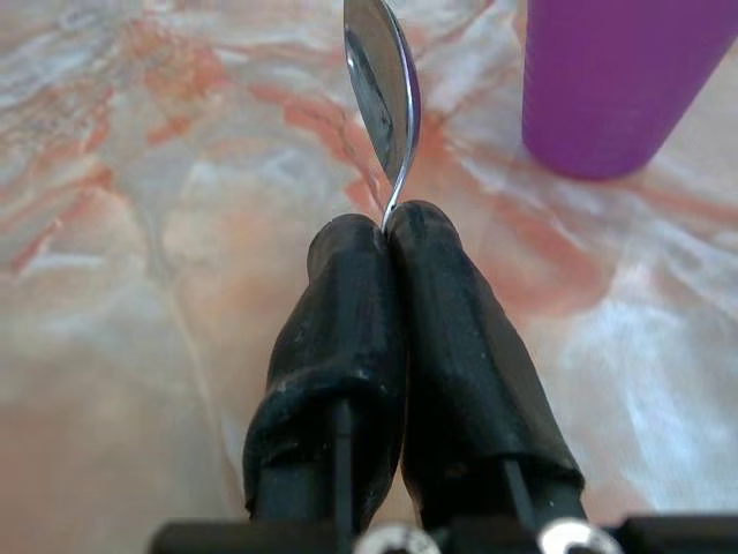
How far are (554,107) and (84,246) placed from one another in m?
0.178

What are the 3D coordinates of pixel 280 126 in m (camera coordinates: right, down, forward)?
(-0.043, -0.070, 0.226)

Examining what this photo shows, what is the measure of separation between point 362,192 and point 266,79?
112mm

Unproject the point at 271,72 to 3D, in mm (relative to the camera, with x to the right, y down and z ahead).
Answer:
(-53, -108, 254)

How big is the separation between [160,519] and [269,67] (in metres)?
0.226

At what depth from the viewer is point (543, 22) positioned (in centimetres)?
14.1

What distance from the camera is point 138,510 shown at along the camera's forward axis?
0.352 ft

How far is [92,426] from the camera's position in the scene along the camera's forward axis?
0.123 metres

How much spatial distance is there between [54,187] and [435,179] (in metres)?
0.167

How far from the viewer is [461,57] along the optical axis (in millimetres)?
242

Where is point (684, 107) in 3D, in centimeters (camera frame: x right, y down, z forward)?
(10.6, -5.5, 15.8)

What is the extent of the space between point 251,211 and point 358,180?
4.4cm

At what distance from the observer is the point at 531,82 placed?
0.535 ft

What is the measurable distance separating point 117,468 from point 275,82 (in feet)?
0.656

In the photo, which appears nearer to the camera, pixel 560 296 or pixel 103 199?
pixel 560 296

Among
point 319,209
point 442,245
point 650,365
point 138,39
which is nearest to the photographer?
point 442,245

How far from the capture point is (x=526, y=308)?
13.6cm

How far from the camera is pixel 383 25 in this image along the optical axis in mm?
111

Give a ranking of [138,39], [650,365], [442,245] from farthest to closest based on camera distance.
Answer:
[138,39] → [650,365] → [442,245]

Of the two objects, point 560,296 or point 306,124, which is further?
point 306,124

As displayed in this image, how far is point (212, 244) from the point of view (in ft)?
0.559

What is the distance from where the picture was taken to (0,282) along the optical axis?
0.165m
